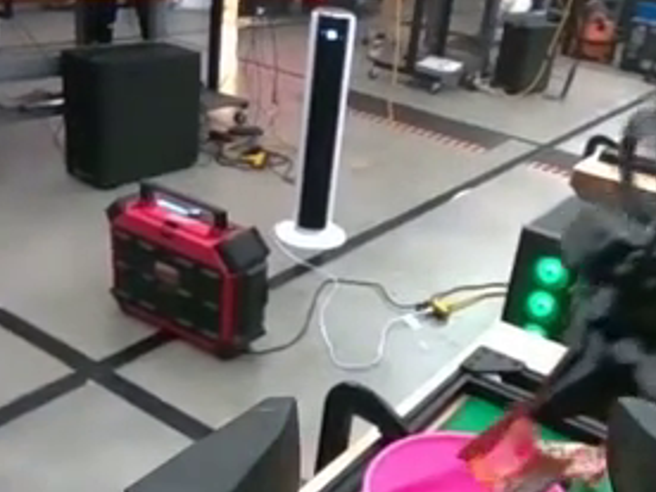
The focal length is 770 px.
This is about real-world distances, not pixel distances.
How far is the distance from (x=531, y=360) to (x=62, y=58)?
3.10 meters

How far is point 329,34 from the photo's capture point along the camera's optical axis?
10.063 ft

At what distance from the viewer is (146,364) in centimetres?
236.4

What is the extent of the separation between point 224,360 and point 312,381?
0.29 meters

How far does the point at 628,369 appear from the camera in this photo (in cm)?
42.0

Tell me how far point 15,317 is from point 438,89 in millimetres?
4223

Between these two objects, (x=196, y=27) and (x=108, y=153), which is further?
(x=196, y=27)

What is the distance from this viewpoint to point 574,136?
17.507 feet

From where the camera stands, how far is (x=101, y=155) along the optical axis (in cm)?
358.0

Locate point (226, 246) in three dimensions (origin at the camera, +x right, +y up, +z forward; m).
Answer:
(-0.292, -0.003, 2.317)

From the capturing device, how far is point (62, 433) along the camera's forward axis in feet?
6.67

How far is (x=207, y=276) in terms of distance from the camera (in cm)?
235.1

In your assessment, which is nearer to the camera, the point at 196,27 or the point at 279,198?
the point at 279,198

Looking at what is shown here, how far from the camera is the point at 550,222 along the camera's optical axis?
241.2 cm

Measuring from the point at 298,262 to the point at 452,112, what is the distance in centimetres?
279.3

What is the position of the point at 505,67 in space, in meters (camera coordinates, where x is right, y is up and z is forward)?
(1.345, 1.338, 5.813)

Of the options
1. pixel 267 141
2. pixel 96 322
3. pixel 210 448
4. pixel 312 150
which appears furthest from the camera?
pixel 267 141

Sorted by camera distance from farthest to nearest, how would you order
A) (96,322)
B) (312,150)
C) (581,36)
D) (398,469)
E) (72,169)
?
1. (581,36)
2. (72,169)
3. (312,150)
4. (96,322)
5. (398,469)

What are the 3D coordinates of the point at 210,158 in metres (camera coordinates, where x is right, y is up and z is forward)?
(-0.615, 0.463, 4.232)

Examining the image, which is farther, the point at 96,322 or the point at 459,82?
the point at 459,82

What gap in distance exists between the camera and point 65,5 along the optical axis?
3.80m

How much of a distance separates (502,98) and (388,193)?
99.14 inches

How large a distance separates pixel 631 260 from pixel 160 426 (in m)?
1.86
